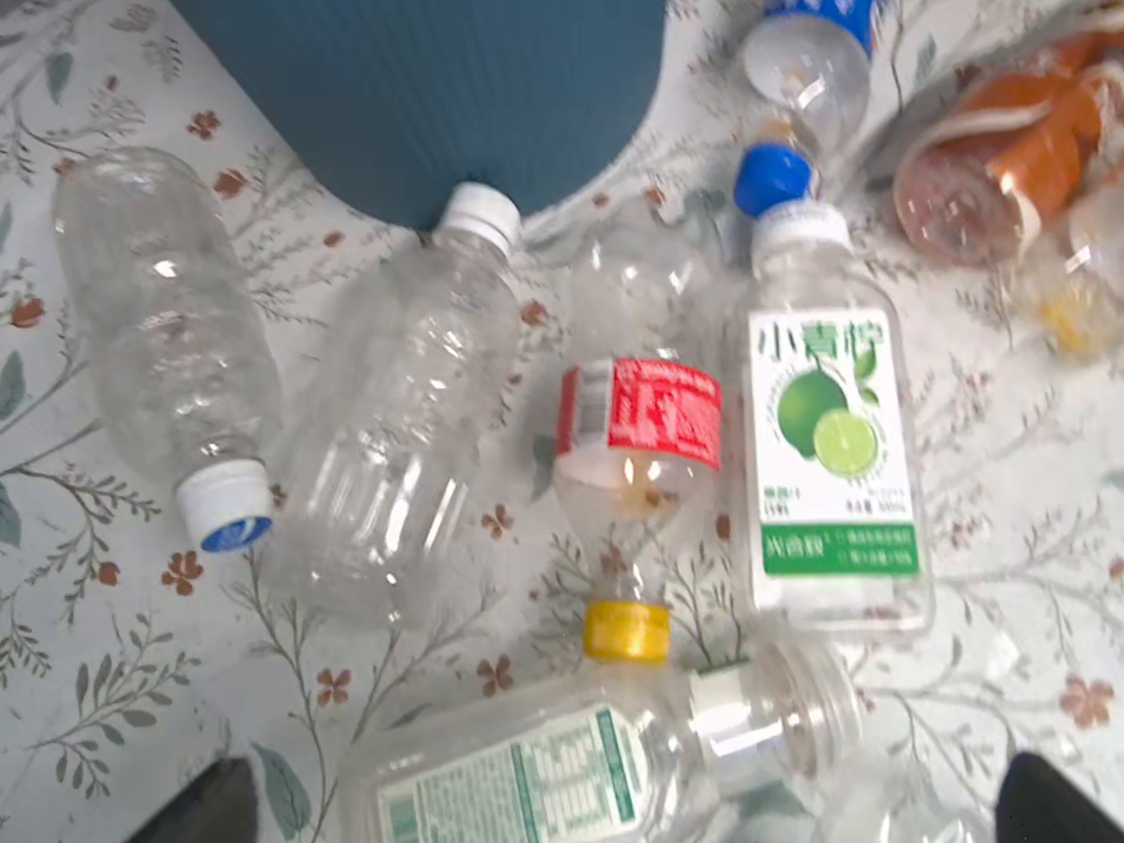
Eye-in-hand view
- If you had to point to where the white cap seen at column 224, row 493 isn't, would you point right or left of centre?
- Right.
- Suppose two copies of the white cap seen at column 224, row 493 slid sideways at the same speed in opposite directions. Which way, left or right, is the one that exits the photo first going?
- Left.
